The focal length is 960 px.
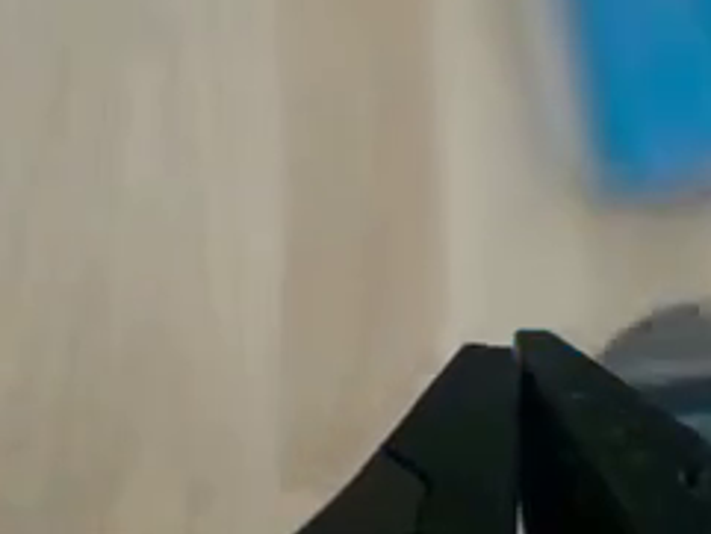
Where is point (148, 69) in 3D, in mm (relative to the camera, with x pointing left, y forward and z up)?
(56, 264, 54)

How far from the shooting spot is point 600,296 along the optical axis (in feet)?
0.941

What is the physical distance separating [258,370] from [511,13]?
135mm

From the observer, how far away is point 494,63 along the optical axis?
11.45 inches

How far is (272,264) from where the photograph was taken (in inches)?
10.38

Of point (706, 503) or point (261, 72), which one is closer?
point (706, 503)

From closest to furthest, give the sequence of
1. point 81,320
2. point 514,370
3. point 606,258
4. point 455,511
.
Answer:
1. point 455,511
2. point 514,370
3. point 81,320
4. point 606,258

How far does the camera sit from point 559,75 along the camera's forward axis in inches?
11.65

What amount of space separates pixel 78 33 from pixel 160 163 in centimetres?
4.2

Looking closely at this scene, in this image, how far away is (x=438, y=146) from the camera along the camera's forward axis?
0.281 meters

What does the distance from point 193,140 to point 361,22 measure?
0.062 m

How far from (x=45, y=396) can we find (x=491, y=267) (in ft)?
0.410

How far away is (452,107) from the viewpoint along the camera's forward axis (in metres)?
0.285

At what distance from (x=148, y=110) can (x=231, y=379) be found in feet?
0.247

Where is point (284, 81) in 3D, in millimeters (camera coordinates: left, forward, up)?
(20, 273, 53)

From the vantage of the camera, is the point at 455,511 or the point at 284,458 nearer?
the point at 455,511

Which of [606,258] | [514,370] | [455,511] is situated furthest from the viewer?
[606,258]

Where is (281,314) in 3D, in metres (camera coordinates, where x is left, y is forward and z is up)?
(0.019, 0.262, -0.012)

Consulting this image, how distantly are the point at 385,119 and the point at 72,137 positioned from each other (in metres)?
0.086

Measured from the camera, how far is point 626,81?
0.298 meters

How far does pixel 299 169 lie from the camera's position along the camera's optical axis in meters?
0.270

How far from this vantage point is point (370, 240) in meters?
0.271
